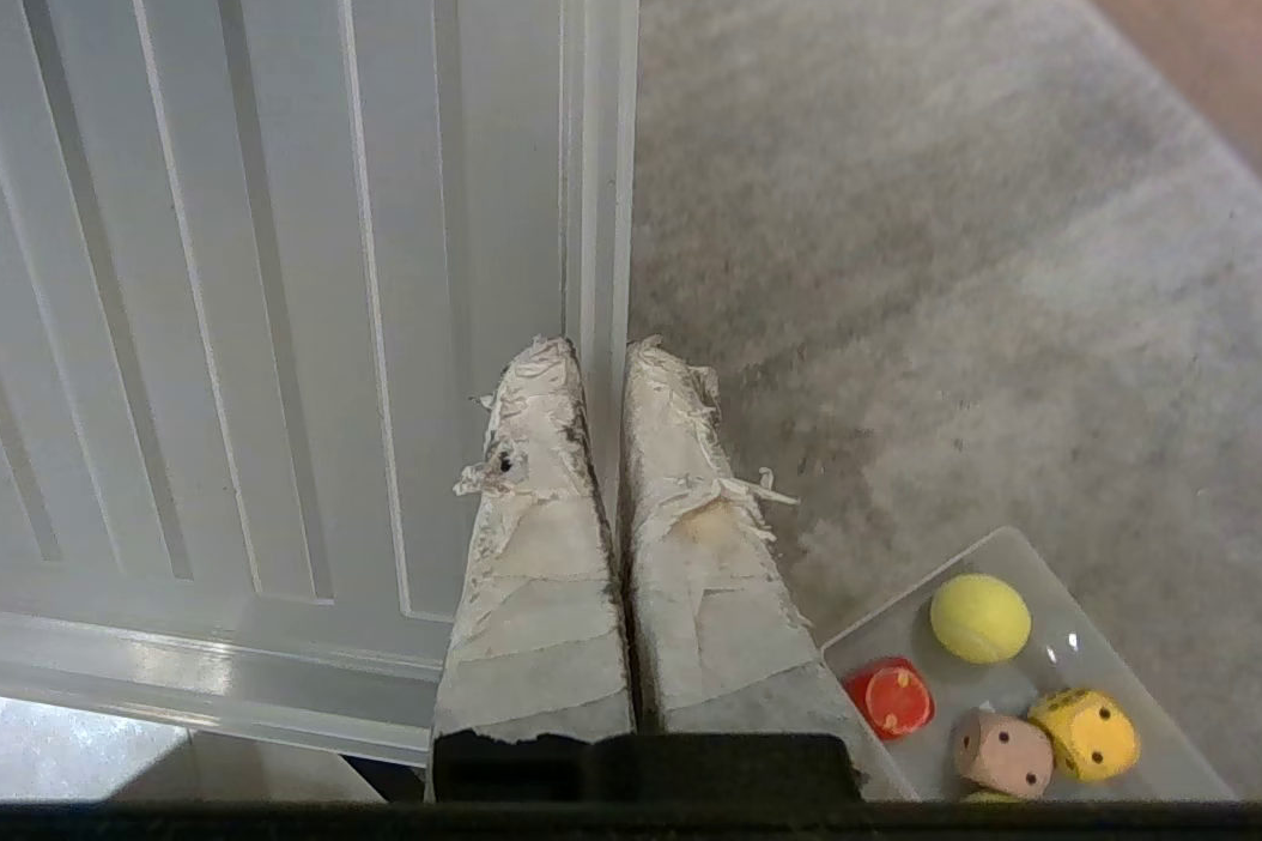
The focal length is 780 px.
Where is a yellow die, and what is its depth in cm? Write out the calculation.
Pixel: (1096, 740)
Edges: (1055, 751), (1123, 712)
Size in pixels = sqrt((1123 - 1055)**2 + (751 - 712)**2) = 78 px
Physical size ~ 5.4 cm
Depth = focal length * physical size / size in pixels = 780 * 5.4 / 78 = 54.0 cm
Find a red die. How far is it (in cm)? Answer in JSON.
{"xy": [889, 689], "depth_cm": 55.8}
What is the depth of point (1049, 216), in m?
0.700
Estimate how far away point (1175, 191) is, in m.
0.699
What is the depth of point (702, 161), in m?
0.747
